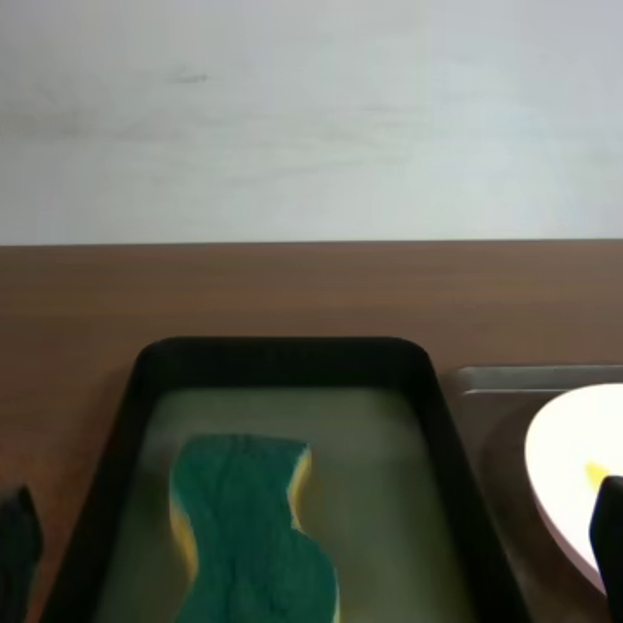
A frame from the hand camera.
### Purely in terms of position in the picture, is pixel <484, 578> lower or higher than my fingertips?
Lower.

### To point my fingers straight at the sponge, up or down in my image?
Down.

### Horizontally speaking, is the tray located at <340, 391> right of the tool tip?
Yes.

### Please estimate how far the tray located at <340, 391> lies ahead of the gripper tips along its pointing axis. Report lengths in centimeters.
25.5 cm.

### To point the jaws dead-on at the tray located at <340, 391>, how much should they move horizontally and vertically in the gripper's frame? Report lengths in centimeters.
Right 1.4 cm, down 14.8 cm.

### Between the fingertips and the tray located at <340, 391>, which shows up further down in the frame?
The fingertips.

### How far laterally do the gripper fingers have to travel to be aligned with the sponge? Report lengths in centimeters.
Left 2.6 cm.

